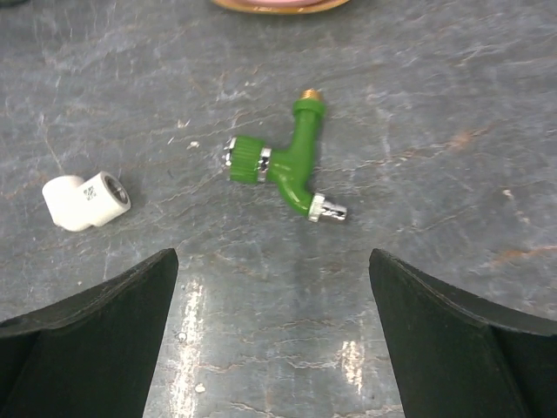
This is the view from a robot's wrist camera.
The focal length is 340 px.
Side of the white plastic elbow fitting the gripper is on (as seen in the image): right
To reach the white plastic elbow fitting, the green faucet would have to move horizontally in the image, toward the left.
